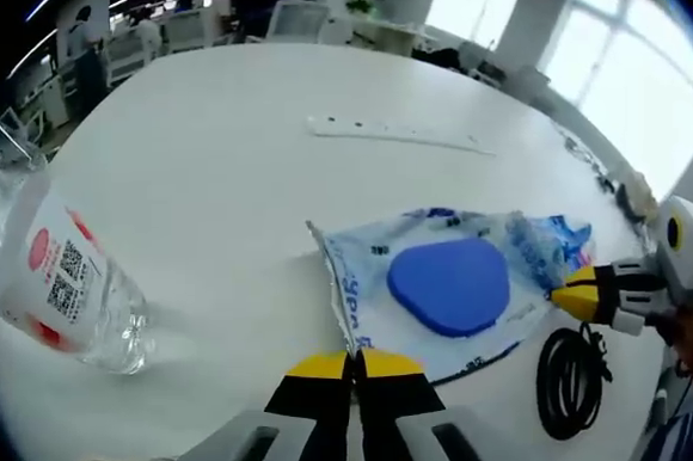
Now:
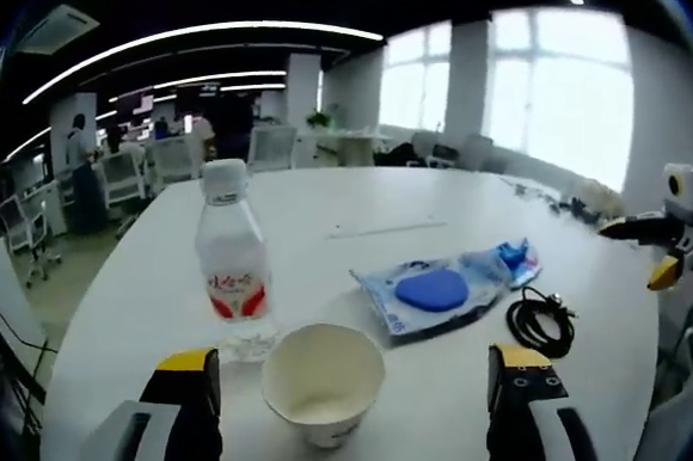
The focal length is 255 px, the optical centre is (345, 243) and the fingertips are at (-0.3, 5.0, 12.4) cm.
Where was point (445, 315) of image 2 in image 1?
[460, 351]
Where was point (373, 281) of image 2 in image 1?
[349, 244]
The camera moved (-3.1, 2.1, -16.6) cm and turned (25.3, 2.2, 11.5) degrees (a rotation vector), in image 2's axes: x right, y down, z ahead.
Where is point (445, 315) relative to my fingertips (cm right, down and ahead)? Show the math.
Match in image 1: (460, 351)
Lens distortion: noticeable, but triangulation still works here
Without the rotation = (460, 351) rotated by (-25.3, -2.2, -11.5) degrees = (524, 484)
Shift in y = 484 - 315 = 169 px
Pixels from centre = 484 - 243 = 241 px
Depth = (focal length * move down - pixels from centre * move ahead) / shift = (255 * 2.1 - 241 * (-16.6)) / 169 = (535.5 - (-4000.6)) / 169 = 4536.1 / 169 = 26.8 cm
Right of the camera ~ 11.4 cm
Down from the camera ~ 8.4 cm
From the fingertips = (right, down, depth) - fingertips = (11.4, 8.4, 26.8) - (-0.3, 5.0, 12.4) = (11.7, 3.4, 14.4) cm
Between the fingers? no
